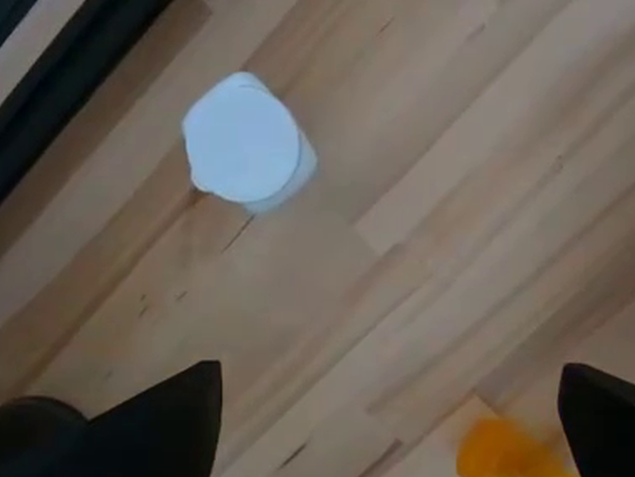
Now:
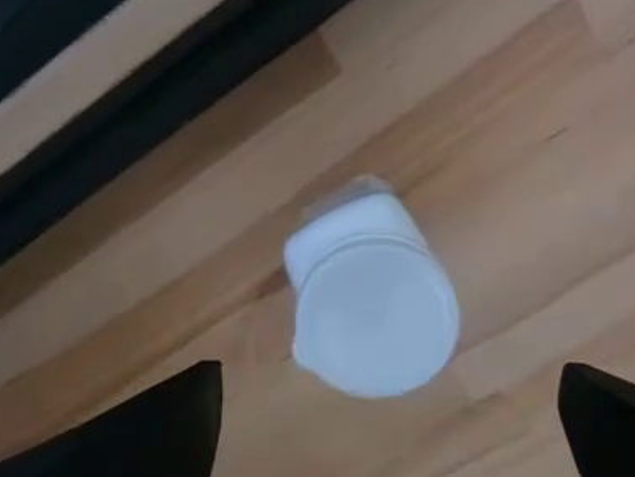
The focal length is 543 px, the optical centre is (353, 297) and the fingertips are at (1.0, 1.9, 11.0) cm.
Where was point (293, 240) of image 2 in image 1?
[188, 121]
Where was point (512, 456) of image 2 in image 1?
[425, 296]
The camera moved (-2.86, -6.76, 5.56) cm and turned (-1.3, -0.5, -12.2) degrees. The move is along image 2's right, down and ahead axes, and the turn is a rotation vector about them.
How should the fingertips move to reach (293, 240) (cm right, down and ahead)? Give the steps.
In image 1: (188, 121)
Lens distortion: small
Corrected for the turn = (188, 121) rotated by (1.3, 0.5, 12.2) degrees = (234, 77)
Parallax in y = 77 - 240 = -163 px
Pixels from centre = 77 - 297 = -220 px
Depth = (focal length × move down - pixels from centre × move ahead) / parallax = (543 × (-6.76) - (-220) × 5.56) / (-163) = (-3670.68 - (-1223.2)) / (-163) = -2447.48 / (-163) = 15.0 cm
Right of the camera = (x - centre x) × depth / focal length = (293 - 353) × 15.0 / 543 = -1.7 cm
Down from the camera = (y - centre y) × depth / focal length = (240 - 297) × 15.0 / 543 = -1.6 cm
From the fingertips = (right, down, depth) - fingertips = (-1.7, -1.6, 15.0) - (1.0, 1.9, 11.0) = (-2.7, -3.5, 4.0) cm
Is that point where the fingertips would close? no
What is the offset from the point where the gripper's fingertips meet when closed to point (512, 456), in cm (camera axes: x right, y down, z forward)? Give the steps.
In image 1: (425, 296)
Lens distortion: small
Corrected for the turn = (425, 296) rotated by (1.3, 0.5, 12.2) degrees = (430, 300)
Parallax in y = 300 - 456 = -156 px
Pixels from centre = 300 - 297 = 3 px
Depth = (focal length × move down - pixels from centre × move ahead) / parallax = (543 × (-6.76) - 3 × 5.56) / (-156) = (-3670.68 - 16.68) / (-156) = -3687.36 / (-156) = 23.6 cm
Right of the camera = (x - centre x) × depth / focal length = (512 - 353) × 23.6 / 543 = 6.9 cm
Down from the camera = (y - centre y) × depth / focal length = (456 - 297) × 23.6 / 543 = 6.9 cm
From the fingertips = (right, down, depth) - fingertips = (6.9, 6.9, 23.6) - (1.0, 1.9, 11.0) = (5.9, 5.0, 12.6) cm
Is that point where the fingertips would close? no
